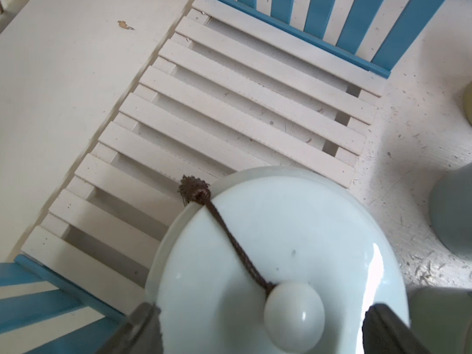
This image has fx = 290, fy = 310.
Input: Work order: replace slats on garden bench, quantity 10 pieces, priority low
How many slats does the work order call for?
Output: 10 pieces
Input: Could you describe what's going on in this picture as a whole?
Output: A round, glossy pale blue lid with a knob and a brown cord tied to it is seen from above, with dark gripper tips at the bottom of the view. Behind it is a white slatted surface with blue slatted sides, resting on a pale, worn surface. Parts of other rounded objects show at the right edge.
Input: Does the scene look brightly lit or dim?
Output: Fairly bright
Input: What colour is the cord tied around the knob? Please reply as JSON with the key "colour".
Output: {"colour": "brown"}
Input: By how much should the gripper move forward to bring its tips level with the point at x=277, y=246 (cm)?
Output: approx. 2.2 cm
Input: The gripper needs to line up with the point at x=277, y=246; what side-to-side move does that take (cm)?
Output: 0.5 cm to the right
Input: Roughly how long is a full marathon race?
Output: About 42.2 kilometres
